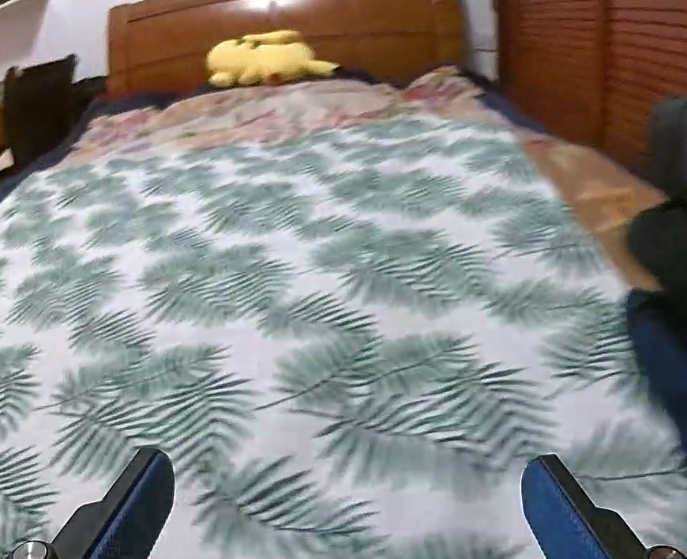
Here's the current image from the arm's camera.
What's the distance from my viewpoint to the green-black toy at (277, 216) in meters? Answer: The camera can't see the green-black toy from here.
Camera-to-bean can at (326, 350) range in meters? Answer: I'd need a view that shows the bean can, and this one doesn't.
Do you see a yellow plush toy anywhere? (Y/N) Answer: Y
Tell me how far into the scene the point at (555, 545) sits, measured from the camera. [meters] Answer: 0.087 metres
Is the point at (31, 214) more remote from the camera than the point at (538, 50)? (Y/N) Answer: N
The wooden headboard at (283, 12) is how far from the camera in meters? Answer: 1.717 metres
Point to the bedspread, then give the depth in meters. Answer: (283, 288), 0.482 metres
